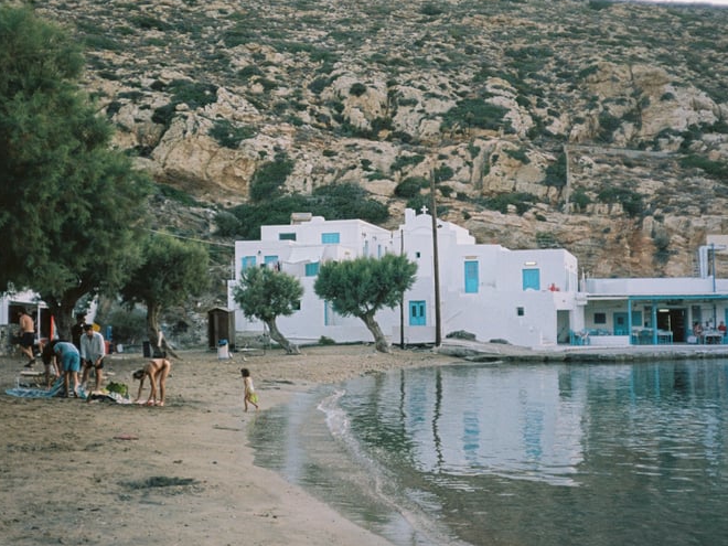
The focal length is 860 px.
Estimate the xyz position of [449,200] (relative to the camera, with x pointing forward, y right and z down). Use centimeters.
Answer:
(6916, 674, -580)

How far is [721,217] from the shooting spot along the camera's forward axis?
65.8 metres

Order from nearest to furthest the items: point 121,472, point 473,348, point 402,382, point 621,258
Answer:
point 121,472
point 402,382
point 473,348
point 621,258

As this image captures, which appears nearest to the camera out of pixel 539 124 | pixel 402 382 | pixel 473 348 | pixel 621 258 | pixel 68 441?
pixel 68 441

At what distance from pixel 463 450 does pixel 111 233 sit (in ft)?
24.3

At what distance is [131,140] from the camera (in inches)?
2631

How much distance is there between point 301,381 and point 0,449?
58.6 ft

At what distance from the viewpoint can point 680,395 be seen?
2636cm

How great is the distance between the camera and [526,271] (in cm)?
5140

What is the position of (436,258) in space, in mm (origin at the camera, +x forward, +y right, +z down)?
(47193, 3885, -785)

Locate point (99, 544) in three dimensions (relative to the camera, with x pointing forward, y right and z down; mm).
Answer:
(6589, -2058, 2116)

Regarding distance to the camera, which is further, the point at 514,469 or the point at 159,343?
the point at 159,343

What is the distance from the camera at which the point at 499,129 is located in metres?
76.4

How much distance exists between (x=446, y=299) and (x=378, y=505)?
41.8 metres

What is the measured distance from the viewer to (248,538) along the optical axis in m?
7.33

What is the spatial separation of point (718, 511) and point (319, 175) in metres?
61.7

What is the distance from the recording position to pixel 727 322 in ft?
184

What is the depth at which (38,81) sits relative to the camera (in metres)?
13.4

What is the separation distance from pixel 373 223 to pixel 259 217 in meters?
8.92

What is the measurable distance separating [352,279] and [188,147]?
97.4ft

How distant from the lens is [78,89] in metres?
14.7

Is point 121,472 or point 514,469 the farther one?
point 514,469

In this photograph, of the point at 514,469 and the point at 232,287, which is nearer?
the point at 514,469
